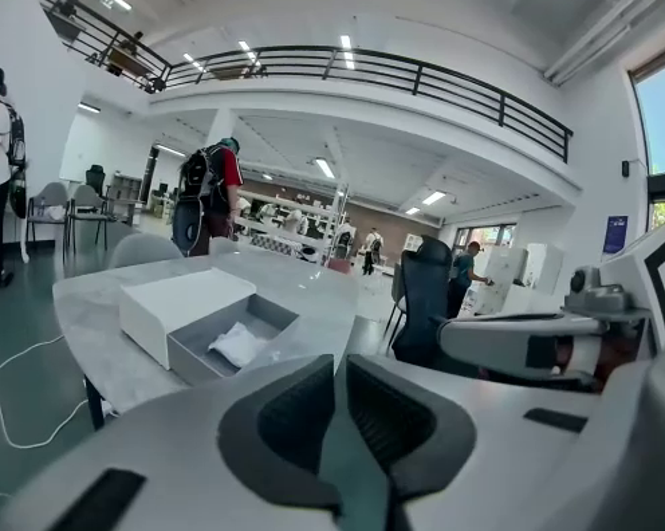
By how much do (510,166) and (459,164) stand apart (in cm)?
97.5

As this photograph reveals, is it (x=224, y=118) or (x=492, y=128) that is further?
(x=224, y=118)

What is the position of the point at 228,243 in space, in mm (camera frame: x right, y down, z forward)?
(-577, -120, 1050)

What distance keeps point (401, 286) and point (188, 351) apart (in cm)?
172.8

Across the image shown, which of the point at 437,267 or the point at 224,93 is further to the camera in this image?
the point at 224,93

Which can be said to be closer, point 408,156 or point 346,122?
point 346,122

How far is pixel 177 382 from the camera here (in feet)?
0.740

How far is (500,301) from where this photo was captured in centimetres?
256.9

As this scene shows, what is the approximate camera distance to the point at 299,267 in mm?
1108

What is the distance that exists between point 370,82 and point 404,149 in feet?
3.828

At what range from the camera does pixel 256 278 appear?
75.0cm

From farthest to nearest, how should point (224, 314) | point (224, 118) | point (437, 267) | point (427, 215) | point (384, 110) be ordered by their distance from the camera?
1. point (427, 215)
2. point (224, 118)
3. point (384, 110)
4. point (437, 267)
5. point (224, 314)

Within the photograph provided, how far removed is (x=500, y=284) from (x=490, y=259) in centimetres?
69.3

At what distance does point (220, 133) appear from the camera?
2415 millimetres

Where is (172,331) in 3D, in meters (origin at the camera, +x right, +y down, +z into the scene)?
(-0.227, 0.096, 0.239)

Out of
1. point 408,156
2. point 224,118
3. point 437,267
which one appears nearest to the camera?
point 437,267

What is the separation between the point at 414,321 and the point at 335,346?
0.783m

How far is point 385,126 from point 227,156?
5.731 ft

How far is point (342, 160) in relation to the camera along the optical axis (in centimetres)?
393.2

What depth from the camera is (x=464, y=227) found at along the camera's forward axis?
14.920ft

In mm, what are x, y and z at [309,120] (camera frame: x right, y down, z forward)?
(-322, -1949, 2341)

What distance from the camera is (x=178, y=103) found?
2418 mm

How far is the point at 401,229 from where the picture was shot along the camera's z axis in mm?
5007
